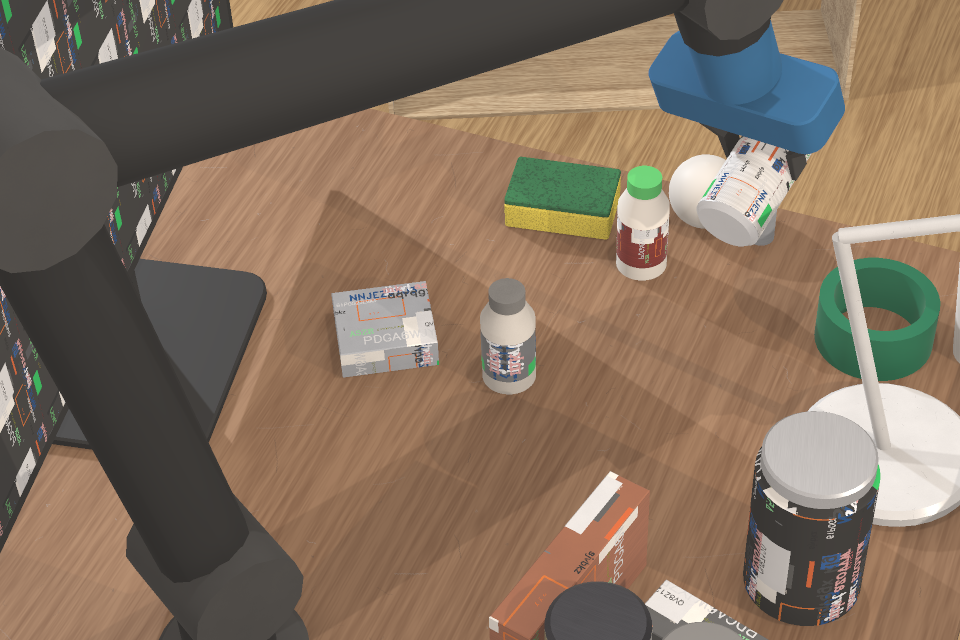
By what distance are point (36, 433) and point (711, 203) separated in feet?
1.748

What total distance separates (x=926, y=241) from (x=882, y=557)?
1413mm

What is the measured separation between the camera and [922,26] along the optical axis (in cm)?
318.5

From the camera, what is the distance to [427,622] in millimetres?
1455

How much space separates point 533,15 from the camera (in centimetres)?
117.4

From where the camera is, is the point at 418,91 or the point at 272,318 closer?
the point at 418,91

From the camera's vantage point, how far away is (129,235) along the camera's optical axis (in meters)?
1.574

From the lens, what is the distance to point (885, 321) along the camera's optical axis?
1663mm

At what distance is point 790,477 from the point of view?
1346 mm

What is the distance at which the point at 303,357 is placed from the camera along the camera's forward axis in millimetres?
1654

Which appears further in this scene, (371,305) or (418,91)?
(371,305)

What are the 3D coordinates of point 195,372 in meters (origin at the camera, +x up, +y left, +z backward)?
(-0.045, 0.241, -1.632)

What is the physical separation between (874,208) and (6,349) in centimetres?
178.8

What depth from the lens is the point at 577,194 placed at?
174.0cm

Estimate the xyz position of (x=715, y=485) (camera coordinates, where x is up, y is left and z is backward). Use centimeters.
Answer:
(-13.3, -18.9, -154.0)

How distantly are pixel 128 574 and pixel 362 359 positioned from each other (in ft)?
0.891

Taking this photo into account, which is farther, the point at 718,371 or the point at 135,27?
the point at 718,371
